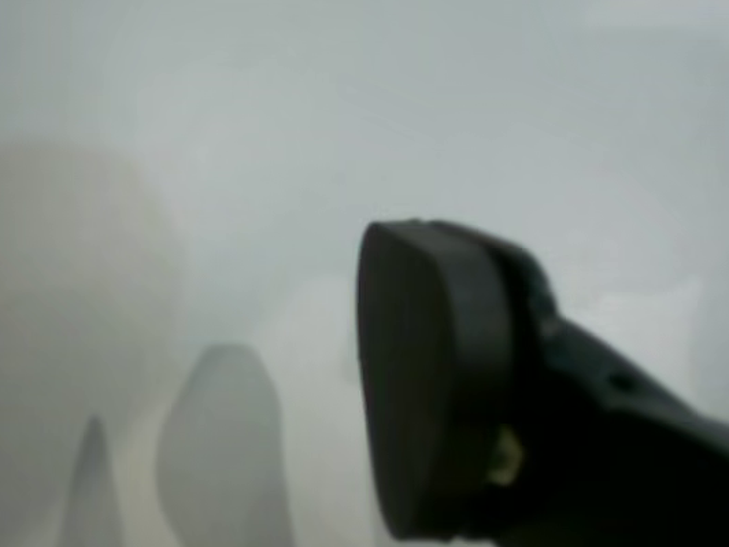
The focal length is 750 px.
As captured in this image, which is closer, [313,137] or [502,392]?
[502,392]

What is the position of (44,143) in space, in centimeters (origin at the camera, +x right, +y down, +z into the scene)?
(-7.7, -3.2, 17.1)

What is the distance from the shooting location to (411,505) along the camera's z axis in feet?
0.293

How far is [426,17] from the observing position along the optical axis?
18.5cm

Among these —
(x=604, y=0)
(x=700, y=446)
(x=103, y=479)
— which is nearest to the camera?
(x=700, y=446)

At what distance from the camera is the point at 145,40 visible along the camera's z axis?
0.180 metres

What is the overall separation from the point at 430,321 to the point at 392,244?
16 millimetres

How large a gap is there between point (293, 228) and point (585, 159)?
0.064m

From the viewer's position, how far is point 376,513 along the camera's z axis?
0.507ft

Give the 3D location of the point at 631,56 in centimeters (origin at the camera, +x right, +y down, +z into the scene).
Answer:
(5.6, -4.7, 18.5)

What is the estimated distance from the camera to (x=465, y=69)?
182 millimetres

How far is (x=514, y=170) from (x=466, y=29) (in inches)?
1.42

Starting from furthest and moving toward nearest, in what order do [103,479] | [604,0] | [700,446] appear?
[604,0] → [103,479] → [700,446]

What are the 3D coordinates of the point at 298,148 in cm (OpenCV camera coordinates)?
(-1.6, -2.9, 17.5)

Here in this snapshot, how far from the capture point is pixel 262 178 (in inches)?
6.77

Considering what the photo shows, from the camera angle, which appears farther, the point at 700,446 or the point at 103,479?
the point at 103,479

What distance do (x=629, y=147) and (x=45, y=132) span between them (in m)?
0.132

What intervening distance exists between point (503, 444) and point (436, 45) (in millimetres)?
120

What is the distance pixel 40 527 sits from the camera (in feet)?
0.485

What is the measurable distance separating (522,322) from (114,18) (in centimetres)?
14.2

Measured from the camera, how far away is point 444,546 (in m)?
0.154

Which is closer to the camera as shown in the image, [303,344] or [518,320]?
[518,320]

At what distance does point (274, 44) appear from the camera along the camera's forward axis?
7.14 inches
